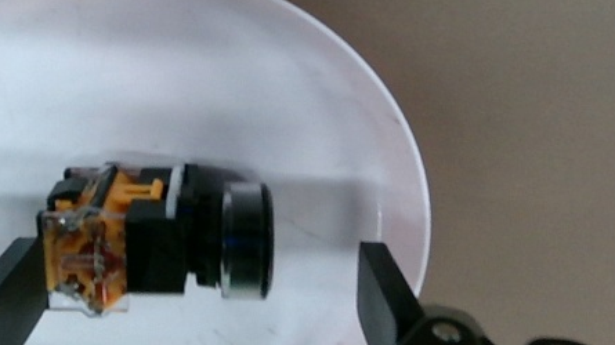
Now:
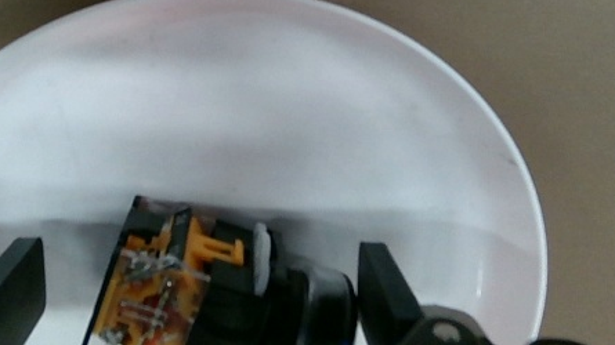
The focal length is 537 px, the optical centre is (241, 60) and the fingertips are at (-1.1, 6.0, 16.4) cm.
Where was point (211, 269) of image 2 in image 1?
[128, 208]
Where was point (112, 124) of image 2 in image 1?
[44, 86]
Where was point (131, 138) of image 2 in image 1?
[62, 99]
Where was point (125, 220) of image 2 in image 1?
[53, 186]
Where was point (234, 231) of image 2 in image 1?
[155, 173]
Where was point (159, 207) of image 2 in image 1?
[88, 171]
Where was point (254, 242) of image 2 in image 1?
[171, 176]
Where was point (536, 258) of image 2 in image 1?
[422, 208]
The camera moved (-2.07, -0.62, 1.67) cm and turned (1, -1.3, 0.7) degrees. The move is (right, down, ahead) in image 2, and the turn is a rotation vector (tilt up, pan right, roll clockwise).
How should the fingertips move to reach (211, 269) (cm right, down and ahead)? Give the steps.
Match in image 1: (128, 208)
Lens distortion: small
With the camera's turn undone = (128, 208) rotated by (-1, 1.3, -0.7) degrees = (142, 219)
Parallax in x = 142 - 211 = -69 px
Pixels from centre = 142 - 241 = -99 px
Depth = (focal length * move right - pixels from centre * move ahead) / parallax = (537 * (-2.07) - (-99) * 1.67) / (-69) = (-1111.59 - (-165.33)) / (-69) = -946.26 / (-69) = 13.7 cm
Right of the camera = (x - centre x) * depth / focal length = (211 - 241) * 13.7 / 537 = -0.8 cm
Down from the camera = (y - centre y) * depth / focal length = (269 - 60) * 13.7 / 537 = 5.3 cm
Offset = (right, down, depth) - fingertips = (-0.8, 5.3, 13.7) - (-1.1, 6.0, 16.4) = (0.3, -0.7, -2.7) cm
Between the fingers? maybe
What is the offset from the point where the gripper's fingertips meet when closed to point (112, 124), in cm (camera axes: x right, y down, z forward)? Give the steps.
Match in image 1: (44, 86)
Lens distortion: small
With the camera's turn undone = (44, 86) rotated by (-1, 1.3, -0.7) degrees = (58, 97)
Parallax in x = 58 - 112 = -54 px
Pixels from centre = 58 - 241 = -183 px
Depth = (focal length * move right - pixels from centre * move ahead) / parallax = (537 * (-2.07) - (-183) * 1.67) / (-54) = (-1111.59 - (-305.61)) / (-54) = -805.98 / (-54) = 14.9 cm
Right of the camera = (x - centre x) * depth / focal length = (112 - 241) * 14.9 / 537 = -3.6 cm
Down from the camera = (y - centre y) * depth / focal length = (124 - 60) * 14.9 / 537 = 1.8 cm
Offset = (right, down, depth) - fingertips = (-3.6, 1.8, 14.9) - (-1.1, 6.0, 16.4) = (-2.5, -4.2, -1.5) cm
Between the fingers? no
